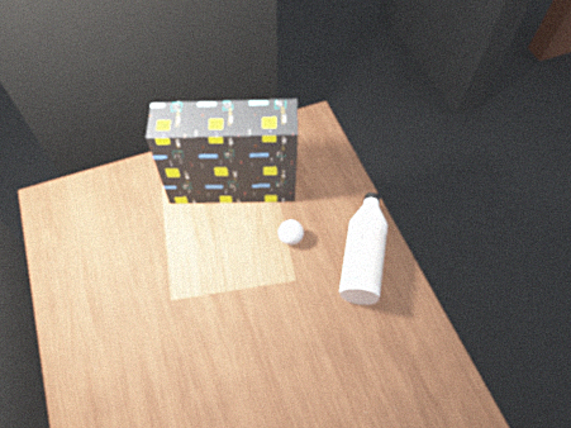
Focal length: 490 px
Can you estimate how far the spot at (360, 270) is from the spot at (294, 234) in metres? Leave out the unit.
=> 0.143
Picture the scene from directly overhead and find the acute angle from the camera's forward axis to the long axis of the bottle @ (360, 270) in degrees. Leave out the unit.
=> 10
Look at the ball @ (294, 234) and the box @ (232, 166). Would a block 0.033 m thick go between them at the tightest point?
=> Yes.
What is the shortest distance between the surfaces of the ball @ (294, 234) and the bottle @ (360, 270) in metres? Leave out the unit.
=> 0.083
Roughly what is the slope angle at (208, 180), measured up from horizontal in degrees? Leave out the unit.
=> 90
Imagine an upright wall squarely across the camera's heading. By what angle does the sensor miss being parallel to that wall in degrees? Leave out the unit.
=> 57
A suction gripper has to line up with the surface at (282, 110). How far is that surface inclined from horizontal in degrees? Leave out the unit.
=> 0
